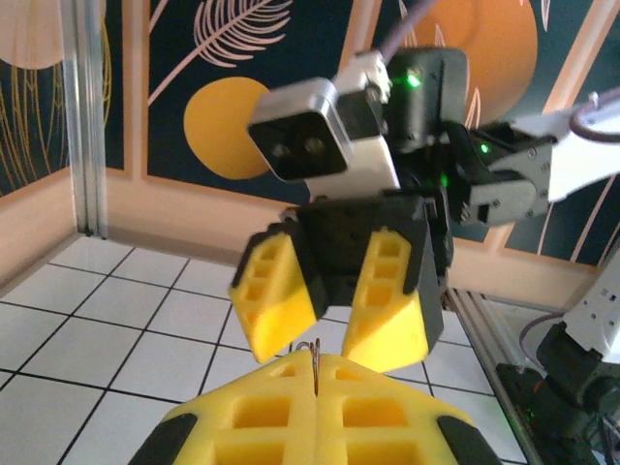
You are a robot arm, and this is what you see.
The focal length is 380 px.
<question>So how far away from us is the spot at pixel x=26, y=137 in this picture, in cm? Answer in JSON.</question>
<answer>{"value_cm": 55.0}</answer>
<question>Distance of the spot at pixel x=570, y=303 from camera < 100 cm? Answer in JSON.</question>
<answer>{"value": true}</answer>
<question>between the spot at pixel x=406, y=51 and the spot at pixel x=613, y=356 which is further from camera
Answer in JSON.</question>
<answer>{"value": "spot at pixel x=613, y=356"}</answer>
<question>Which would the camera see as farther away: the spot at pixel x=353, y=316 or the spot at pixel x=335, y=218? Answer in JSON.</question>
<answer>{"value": "spot at pixel x=335, y=218"}</answer>
